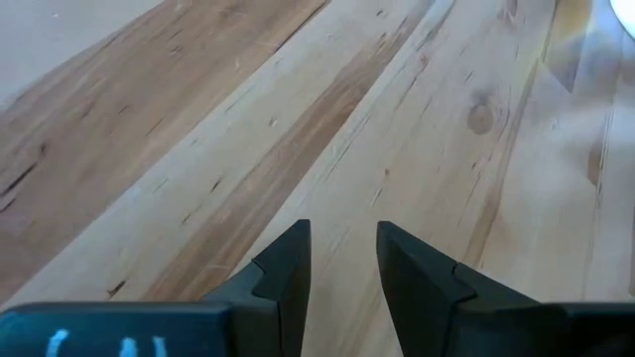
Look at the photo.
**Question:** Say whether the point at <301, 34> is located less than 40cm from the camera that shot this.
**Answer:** Yes.

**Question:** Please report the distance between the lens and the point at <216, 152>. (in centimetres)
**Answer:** ~12.1cm.

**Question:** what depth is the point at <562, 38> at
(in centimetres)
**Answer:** ~27.5cm.

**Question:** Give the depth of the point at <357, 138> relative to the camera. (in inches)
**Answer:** ~5.9in.

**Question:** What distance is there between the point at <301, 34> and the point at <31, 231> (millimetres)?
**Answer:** ~128mm.

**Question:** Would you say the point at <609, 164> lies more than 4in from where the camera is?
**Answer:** Yes.

